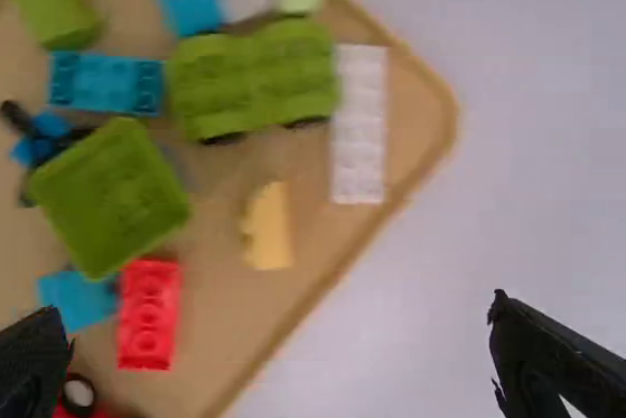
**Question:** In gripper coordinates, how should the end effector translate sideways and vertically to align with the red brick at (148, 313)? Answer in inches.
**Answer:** 3.0in left, 4.6in down

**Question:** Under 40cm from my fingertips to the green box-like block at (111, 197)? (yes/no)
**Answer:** yes

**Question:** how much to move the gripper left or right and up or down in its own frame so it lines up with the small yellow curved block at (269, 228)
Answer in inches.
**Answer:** 0.2in left, 2.5in down

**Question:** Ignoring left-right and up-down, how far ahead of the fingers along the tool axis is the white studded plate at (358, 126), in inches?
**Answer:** 7.1in

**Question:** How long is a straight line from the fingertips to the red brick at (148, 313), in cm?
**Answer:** 18.4cm

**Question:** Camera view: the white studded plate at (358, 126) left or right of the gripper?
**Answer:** right

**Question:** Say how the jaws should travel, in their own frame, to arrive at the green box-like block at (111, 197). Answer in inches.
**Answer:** 3.6in left, 1.9in down, 5.4in forward

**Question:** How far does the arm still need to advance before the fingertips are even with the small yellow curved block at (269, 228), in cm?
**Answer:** 13.2cm

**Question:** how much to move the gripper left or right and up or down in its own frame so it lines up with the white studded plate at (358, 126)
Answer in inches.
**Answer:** 1.9in right, 0.9in down

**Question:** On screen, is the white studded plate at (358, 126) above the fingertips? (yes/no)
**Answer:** yes

